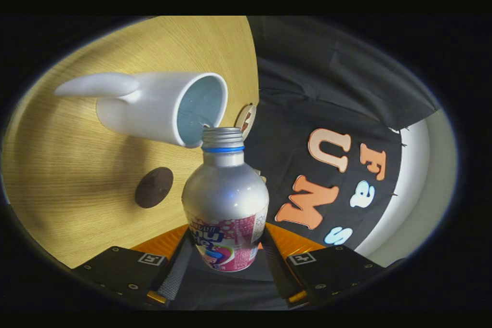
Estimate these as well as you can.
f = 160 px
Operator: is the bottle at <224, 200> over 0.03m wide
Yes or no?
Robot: Yes
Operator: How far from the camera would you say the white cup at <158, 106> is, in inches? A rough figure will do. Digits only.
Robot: 3
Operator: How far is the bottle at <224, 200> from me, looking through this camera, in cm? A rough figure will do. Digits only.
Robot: 9
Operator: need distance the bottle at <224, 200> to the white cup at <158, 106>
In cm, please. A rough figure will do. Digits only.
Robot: 8
